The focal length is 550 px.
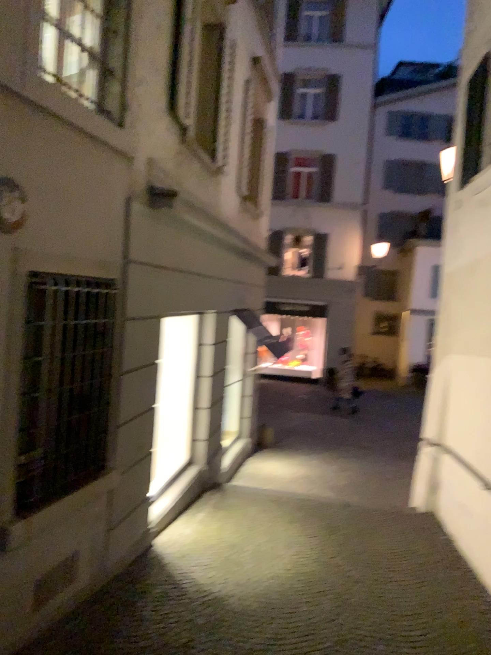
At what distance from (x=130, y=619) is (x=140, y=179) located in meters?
3.20

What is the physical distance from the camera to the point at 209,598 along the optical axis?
411 cm

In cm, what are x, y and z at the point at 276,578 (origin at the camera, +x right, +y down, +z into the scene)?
(26, 215, 455)

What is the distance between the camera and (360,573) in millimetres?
4754

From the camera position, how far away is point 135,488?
4.75 metres

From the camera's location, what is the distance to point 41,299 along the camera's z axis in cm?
310

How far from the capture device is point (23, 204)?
290cm

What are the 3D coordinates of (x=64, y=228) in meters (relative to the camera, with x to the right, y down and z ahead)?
(-1.10, -0.57, 3.33)

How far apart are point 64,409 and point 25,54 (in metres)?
2.18

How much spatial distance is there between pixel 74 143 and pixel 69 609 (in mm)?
3092

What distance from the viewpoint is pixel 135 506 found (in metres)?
4.76

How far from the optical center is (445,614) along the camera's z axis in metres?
4.16

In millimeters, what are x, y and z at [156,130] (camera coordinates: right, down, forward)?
(-739, -1584, 4551)

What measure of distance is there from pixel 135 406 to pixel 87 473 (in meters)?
0.92

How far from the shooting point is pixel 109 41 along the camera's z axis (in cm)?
388

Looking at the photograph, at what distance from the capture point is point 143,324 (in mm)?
4668
